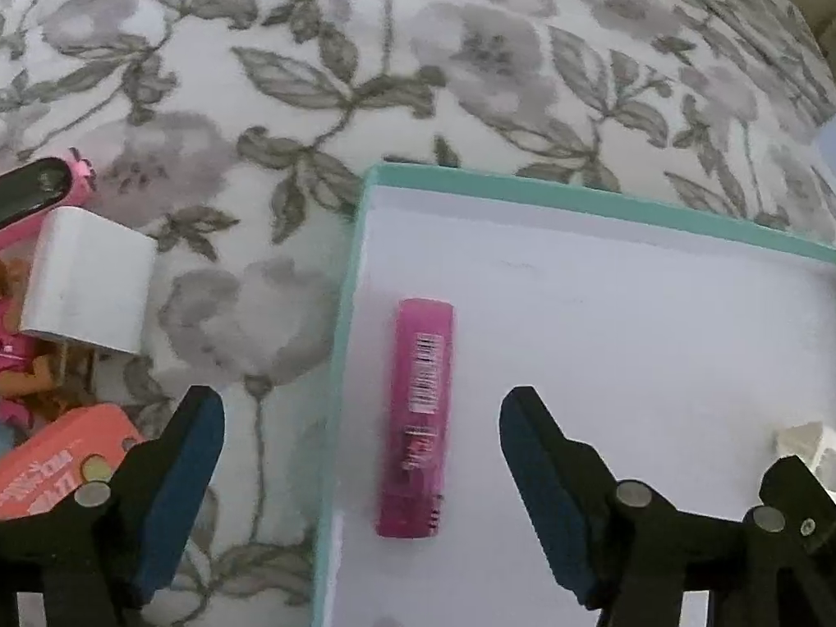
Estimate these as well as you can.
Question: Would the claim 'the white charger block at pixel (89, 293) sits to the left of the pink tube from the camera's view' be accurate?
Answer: yes

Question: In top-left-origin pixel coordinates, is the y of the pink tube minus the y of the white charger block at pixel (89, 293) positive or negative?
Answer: positive

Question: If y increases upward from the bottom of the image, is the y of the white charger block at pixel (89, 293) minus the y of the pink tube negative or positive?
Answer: positive

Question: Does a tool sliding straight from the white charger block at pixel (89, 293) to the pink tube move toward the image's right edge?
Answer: yes

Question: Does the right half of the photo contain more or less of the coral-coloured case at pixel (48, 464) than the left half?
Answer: less

